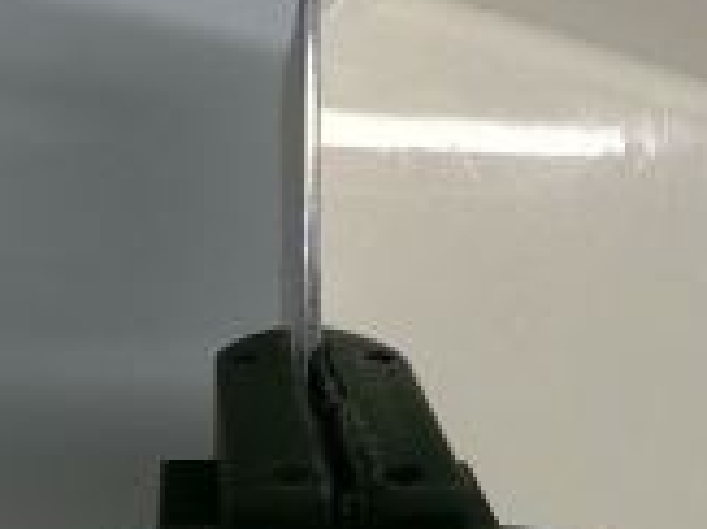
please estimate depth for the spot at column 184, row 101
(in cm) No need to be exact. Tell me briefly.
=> Close to 25cm.
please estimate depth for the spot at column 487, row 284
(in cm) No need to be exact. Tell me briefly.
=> Close to 13cm.
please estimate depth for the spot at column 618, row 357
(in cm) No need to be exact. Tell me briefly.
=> Close to 14cm.
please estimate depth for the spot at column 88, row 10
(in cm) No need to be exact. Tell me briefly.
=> Close to 24cm.
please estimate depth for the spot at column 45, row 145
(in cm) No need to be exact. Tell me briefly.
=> Close to 22cm.
